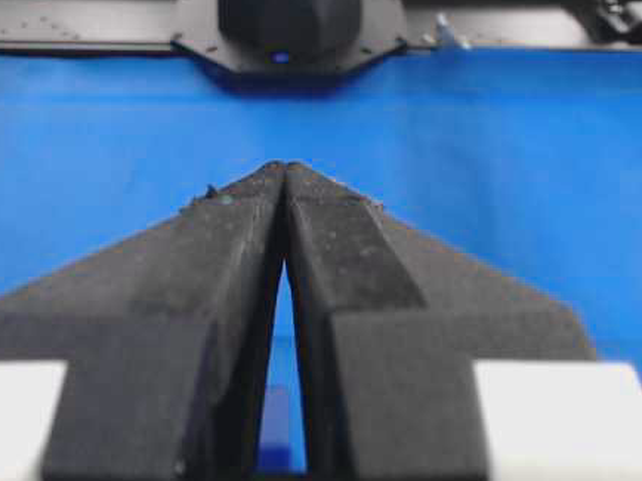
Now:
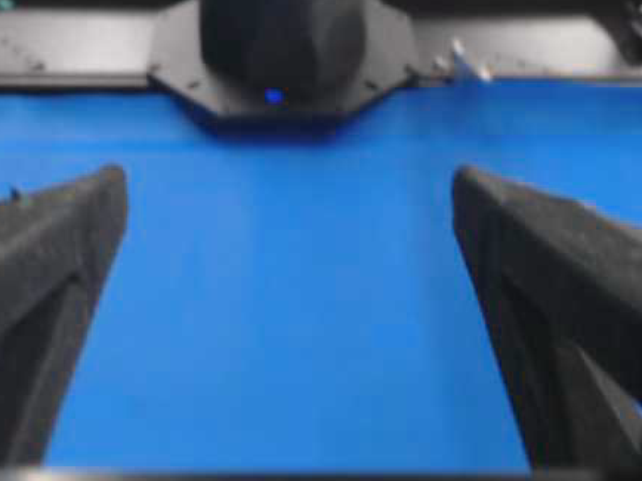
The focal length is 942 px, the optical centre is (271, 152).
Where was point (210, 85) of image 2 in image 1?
[226, 48]
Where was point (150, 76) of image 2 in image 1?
[173, 42]
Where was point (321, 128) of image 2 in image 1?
[322, 86]
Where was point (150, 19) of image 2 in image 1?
[171, 3]
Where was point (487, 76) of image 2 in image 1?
[468, 46]
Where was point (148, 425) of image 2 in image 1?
hidden
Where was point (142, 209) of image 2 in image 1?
[168, 145]
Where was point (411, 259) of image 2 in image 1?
[399, 185]
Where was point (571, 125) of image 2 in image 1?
[540, 86]
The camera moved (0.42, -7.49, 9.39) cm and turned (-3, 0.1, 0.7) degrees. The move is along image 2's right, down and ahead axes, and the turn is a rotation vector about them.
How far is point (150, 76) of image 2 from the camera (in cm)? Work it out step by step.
In image 1: (173, 42)
Lens distortion: small
With the camera's turn undone = (173, 42) rotated by (3, -0.1, -0.7) degrees = (169, -7)
Parallax in y = -7 - 76 = -83 px
Pixels from centre = -7 - 152 = -159 px
Depth = (focal length * move down - pixels from centre * move ahead) / parallax = (942 * (-7.49) - (-159) * 9.39) / (-83) = (-7055.58 - (-1493.01)) / (-83) = -5562.57 / (-83) = 67.0 cm
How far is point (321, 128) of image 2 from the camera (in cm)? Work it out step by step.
In image 1: (322, 86)
Lens distortion: small
With the camera's turn undone = (322, 86) rotated by (3, -0.1, -0.7) degrees = (319, 36)
Parallax in y = 36 - 128 = -92 px
Pixels from centre = 36 - 152 = -116 px
Depth = (focal length * move down - pixels from centre * move ahead) / parallax = (942 * (-7.49) - (-116) * 9.39) / (-92) = (-7055.58 - (-1089.24)) / (-92) = -5966.34 / (-92) = 64.9 cm
